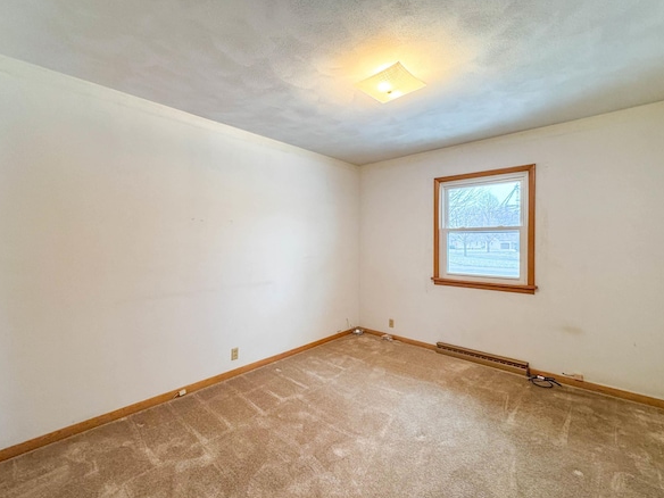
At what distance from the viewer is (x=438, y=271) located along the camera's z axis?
12.2 ft

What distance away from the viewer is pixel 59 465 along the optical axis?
1.79 metres

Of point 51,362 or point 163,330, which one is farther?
point 163,330

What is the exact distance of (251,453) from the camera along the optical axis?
1881 millimetres

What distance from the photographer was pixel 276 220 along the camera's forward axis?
3436 millimetres

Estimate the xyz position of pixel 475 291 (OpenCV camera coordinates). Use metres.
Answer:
(1.66, 0.50, 3.42)

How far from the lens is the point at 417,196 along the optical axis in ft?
12.8

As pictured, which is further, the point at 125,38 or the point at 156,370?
the point at 156,370

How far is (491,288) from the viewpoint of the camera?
3284 mm

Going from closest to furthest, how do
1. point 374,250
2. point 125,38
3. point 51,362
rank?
1. point 125,38
2. point 51,362
3. point 374,250

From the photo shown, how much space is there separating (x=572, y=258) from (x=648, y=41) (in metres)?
1.77

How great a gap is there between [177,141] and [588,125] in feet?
12.1

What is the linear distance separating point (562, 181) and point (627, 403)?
2010 mm

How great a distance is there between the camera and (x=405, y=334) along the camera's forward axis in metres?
4.01

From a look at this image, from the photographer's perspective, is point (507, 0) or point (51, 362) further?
point (51, 362)

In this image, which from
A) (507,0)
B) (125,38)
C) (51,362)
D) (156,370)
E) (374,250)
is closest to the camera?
(507,0)

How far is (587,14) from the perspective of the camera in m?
1.47

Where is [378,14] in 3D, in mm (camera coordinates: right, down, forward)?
(229, -1158, 1490)

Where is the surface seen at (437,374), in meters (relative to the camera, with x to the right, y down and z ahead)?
(1.08, 1.29, 3.02)

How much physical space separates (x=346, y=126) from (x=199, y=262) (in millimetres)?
1907

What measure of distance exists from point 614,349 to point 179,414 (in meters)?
3.74

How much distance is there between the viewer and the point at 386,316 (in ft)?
13.9

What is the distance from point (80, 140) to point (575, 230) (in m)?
4.18
